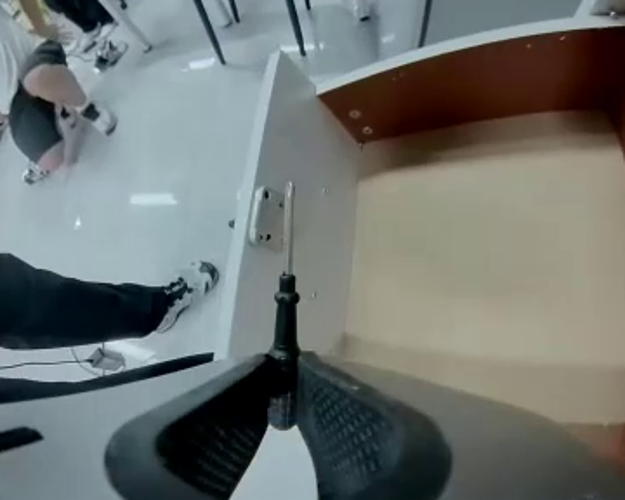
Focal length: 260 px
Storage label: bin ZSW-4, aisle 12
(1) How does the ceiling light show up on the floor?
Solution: As bright white reflections
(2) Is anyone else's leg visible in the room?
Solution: Yes, legs wearing dark clothing and sneakers can be seen on the left.
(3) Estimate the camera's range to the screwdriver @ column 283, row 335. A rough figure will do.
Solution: roughly 11 centimeters
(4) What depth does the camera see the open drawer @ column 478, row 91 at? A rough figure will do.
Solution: roughly 19 centimeters
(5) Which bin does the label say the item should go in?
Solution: ZSW-4
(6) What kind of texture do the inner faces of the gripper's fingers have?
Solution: They have a dark, bumpy grid-like texture.
